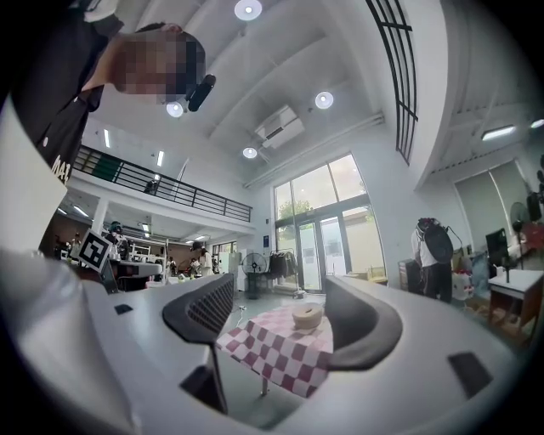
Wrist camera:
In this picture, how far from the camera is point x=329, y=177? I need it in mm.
4238 mm
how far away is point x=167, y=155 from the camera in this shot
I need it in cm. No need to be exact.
427 cm
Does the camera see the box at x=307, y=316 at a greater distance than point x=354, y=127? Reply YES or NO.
NO
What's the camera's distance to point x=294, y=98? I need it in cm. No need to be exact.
339 cm
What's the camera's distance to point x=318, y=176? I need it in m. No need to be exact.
4.55 m
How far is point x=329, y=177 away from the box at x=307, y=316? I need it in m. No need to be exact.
4.40 m
